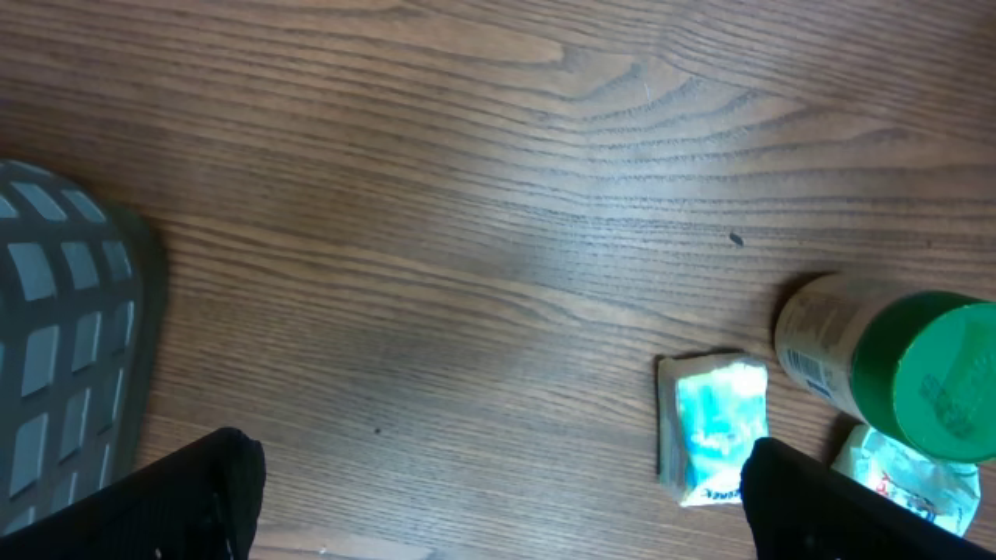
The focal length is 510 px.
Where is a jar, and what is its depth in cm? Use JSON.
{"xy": [883, 341], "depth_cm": 20.1}
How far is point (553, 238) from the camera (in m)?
0.265
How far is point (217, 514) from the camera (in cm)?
8.4
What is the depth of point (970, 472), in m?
0.269
